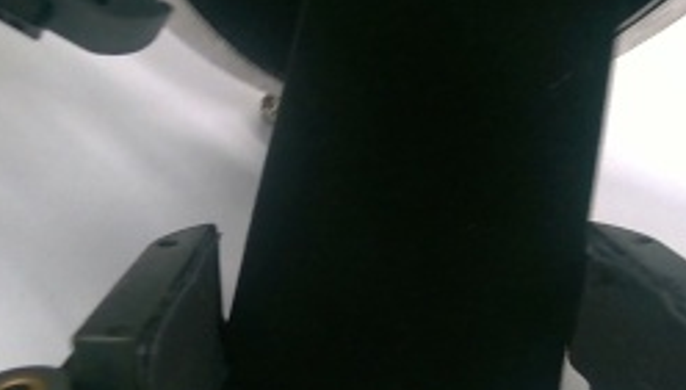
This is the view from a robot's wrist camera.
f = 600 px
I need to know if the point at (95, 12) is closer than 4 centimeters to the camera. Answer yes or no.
no
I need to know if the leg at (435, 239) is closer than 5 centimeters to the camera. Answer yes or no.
no
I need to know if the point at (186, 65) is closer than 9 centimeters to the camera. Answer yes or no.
no
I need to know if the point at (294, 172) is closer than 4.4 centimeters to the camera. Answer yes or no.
no
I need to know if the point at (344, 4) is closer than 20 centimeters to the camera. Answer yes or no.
yes
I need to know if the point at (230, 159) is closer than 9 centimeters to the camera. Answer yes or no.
no
